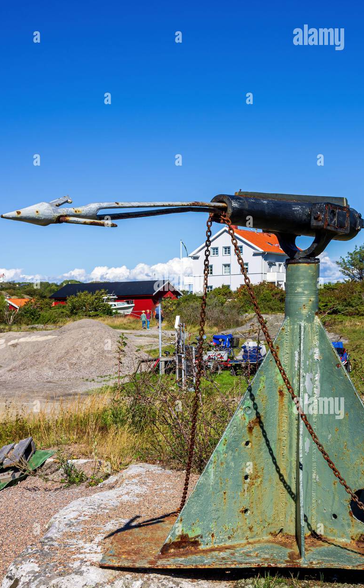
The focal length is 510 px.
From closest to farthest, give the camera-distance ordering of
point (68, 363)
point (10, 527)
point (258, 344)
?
point (10, 527) → point (258, 344) → point (68, 363)

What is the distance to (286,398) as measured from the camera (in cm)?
268

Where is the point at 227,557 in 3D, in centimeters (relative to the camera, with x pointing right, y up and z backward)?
(22, -126, -241)

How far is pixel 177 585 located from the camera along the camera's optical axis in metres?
2.50

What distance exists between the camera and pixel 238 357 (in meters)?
14.3

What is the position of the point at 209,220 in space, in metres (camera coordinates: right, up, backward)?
(0.13, 0.36, -2.50)

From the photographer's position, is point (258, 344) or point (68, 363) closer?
point (258, 344)

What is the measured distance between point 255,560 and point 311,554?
0.29m

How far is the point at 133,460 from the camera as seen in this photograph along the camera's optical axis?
5054 mm

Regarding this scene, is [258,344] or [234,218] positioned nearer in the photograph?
[234,218]

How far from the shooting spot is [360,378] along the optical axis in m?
5.92

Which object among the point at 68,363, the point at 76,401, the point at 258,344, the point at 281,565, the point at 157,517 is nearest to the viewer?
the point at 281,565

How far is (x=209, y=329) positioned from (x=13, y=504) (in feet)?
66.1

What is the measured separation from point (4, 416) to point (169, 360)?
500 cm

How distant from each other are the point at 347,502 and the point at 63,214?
202 cm

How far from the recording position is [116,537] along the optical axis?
2.91 metres

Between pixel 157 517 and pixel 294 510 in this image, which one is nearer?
pixel 294 510

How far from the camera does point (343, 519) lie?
2.60 m

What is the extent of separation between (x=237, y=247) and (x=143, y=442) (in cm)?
357

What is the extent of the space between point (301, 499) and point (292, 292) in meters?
1.06

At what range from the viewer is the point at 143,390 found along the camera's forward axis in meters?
6.07

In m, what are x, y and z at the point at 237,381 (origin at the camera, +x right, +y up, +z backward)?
(0.70, -1.10, -6.41)

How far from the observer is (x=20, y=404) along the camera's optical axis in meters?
10.0
